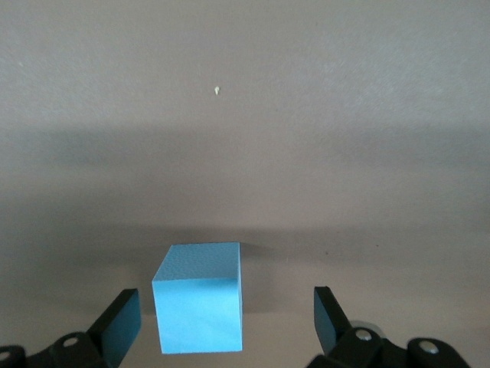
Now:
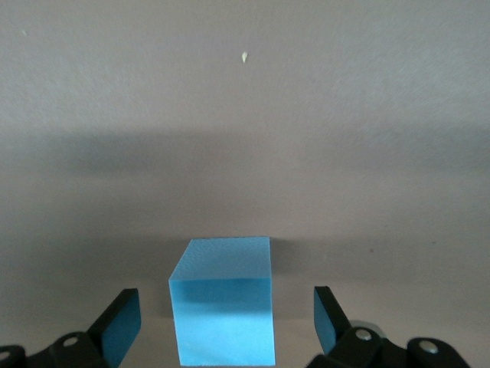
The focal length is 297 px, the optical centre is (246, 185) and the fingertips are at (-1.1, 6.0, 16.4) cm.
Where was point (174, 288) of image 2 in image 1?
[156, 288]
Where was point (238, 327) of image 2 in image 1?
[211, 320]
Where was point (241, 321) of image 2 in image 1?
[214, 314]
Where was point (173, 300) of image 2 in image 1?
[156, 298]
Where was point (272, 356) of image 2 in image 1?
[240, 342]
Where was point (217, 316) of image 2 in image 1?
[193, 311]
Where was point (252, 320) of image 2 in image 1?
[223, 313]
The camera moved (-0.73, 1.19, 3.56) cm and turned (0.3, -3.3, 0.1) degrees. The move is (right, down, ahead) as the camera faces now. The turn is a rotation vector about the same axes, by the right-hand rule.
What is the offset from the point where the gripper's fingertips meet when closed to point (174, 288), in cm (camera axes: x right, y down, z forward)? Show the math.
Same point in image 1: (156, 288)
Lens distortion: small
Corrected for the turn = (156, 288) rotated by (-0.3, 3.3, -0.1) degrees = (174, 288)
Parallax in x = 174 − 174 = 0 px, too small to triangulate
Estimated depth ≈ 16.6 cm
Right of the camera = (x − centre x) × depth ÷ focal length = (174 − 246) × 16.6 ÷ 297 = -4.0 cm
Down from the camera = (y − centre y) × depth ÷ focal length = (288 − 185) × 16.6 ÷ 297 = 5.8 cm
Offset = (right, down, depth) − fingertips = (-4.0, 5.8, 16.6) − (-1.1, 6.0, 16.4) = (-2.9, -0.2, 0.2) cm
Would closing now pinch that exact spot? maybe
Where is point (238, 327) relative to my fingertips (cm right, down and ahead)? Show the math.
Same point in image 1: (211, 320)
Lens distortion: small, but the point shifts too little to triangulate reliably
Estimated depth ≈ 16.7 cm
Right of the camera = (x − centre x) × depth ÷ focal length = (238 − 246) × 16.7 ÷ 297 = -0.4 cm
Down from the camera = (y − centre y) × depth ÷ focal length = (327 − 185) × 16.7 ÷ 297 = 8.0 cm
Offset = (right, down, depth) − fingertips = (-0.4, 8.0, 16.7) − (-1.1, 6.0, 16.4) = (0.7, 2.0, 0.3) cm
Would closing now pinch that exact spot? no
